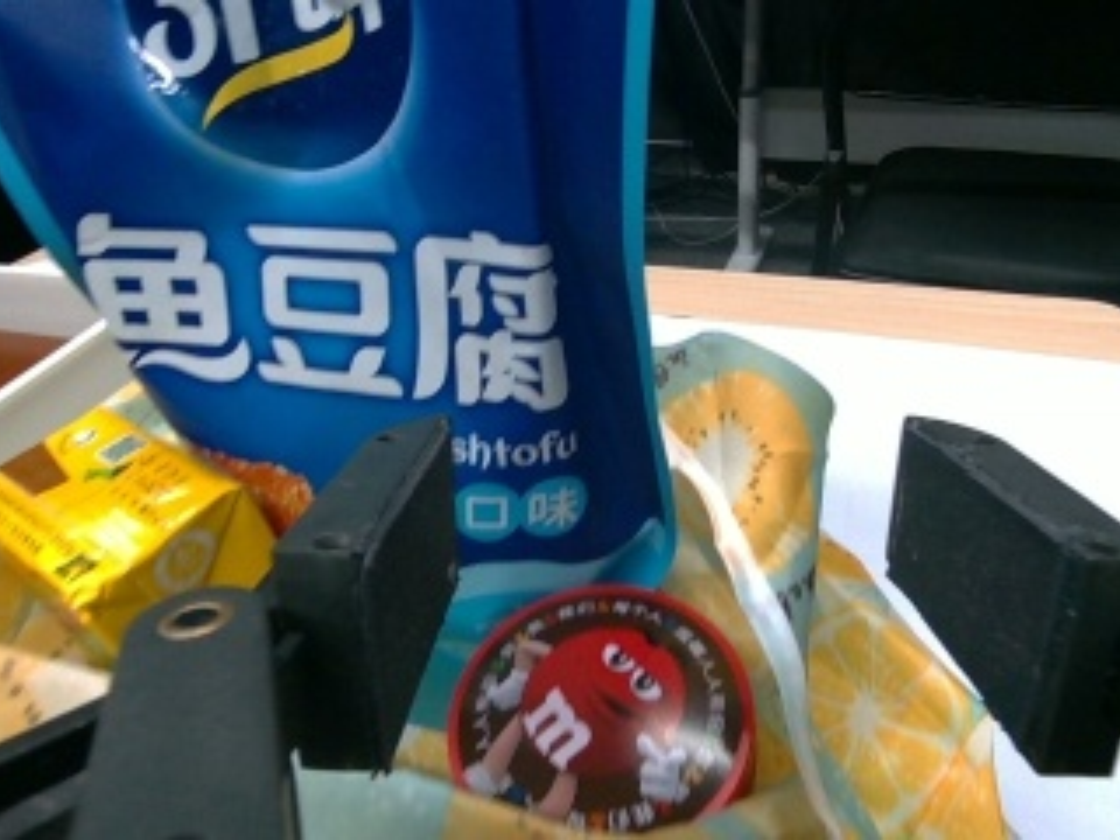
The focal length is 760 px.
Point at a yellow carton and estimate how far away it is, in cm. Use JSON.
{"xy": [110, 516], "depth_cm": 16.6}
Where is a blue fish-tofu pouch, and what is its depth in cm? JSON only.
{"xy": [323, 183], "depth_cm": 15.5}
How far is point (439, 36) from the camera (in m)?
0.132
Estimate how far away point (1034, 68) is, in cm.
73.3
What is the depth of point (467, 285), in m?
0.150
